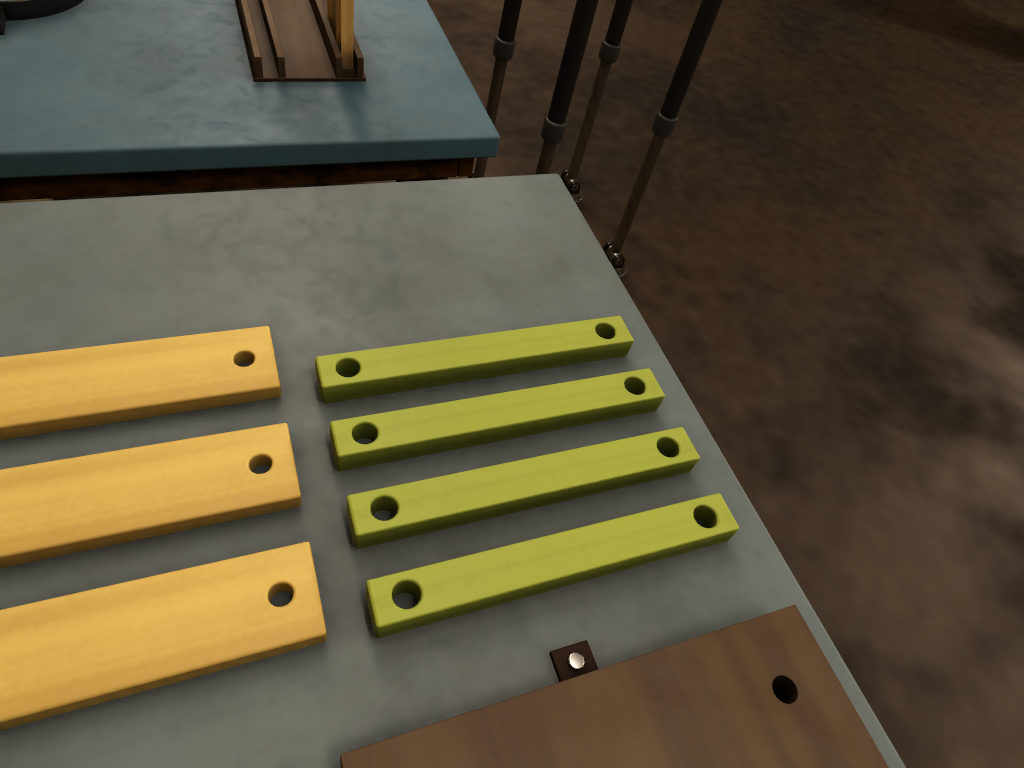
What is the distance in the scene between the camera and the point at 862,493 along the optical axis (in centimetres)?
157.6

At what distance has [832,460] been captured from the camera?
5.315 feet

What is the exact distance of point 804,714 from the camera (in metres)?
0.377

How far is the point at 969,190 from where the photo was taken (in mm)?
2537

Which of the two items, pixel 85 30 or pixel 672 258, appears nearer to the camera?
pixel 85 30

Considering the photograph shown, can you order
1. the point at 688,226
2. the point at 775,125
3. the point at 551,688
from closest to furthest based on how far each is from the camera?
the point at 551,688, the point at 688,226, the point at 775,125

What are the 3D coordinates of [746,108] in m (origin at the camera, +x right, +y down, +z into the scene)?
(0.878, -1.031, 2.606)

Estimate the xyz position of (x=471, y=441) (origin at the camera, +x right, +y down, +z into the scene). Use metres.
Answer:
(-0.027, 0.039, 0.472)

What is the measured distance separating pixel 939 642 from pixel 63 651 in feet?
5.042

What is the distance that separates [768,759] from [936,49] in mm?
3955

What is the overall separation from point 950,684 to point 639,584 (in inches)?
49.27

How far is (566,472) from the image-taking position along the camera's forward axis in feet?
1.498

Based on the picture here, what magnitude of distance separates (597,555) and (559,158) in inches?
75.97

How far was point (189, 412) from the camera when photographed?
1.492ft

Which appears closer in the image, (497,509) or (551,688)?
(551,688)

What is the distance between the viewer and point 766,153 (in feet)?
7.970

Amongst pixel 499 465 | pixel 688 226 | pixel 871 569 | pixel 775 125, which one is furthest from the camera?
pixel 775 125

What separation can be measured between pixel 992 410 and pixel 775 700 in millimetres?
1834

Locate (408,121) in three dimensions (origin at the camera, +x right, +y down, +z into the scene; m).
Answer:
(-0.120, -0.305, 0.809)

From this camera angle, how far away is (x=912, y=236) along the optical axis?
2276 millimetres

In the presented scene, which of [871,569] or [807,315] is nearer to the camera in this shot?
[871,569]

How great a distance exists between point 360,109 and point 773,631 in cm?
69.4

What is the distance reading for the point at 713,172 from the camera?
229.0 centimetres
